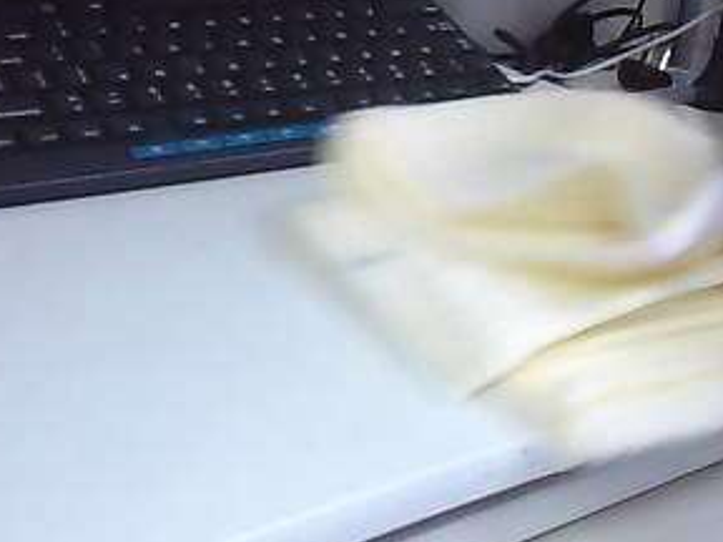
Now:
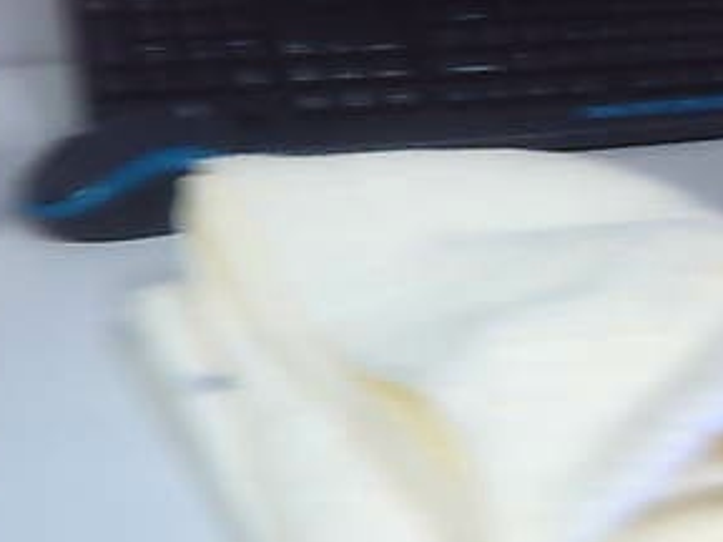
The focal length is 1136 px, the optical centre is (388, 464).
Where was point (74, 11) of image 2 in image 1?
out of view
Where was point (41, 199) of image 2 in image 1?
out of view
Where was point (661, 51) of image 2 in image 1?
[213, 88]
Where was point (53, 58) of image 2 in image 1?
out of view
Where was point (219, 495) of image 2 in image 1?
out of view
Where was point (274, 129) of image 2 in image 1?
out of view
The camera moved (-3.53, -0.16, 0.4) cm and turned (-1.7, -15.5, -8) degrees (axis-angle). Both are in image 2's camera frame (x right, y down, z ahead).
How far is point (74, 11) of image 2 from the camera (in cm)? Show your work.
Same point in image 1: out of view, so can't triangulate
Depth ≈ 48.8 cm
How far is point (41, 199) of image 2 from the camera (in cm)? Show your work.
Same point in image 1: out of view, so can't triangulate
Depth ≈ 39.9 cm
